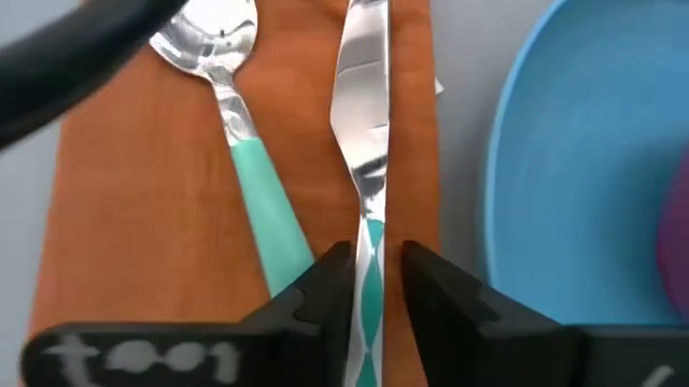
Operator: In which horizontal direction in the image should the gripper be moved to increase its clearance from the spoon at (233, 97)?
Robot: Right.
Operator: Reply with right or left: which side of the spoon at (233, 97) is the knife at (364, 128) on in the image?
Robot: Right.
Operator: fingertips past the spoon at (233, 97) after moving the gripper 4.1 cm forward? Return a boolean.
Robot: True
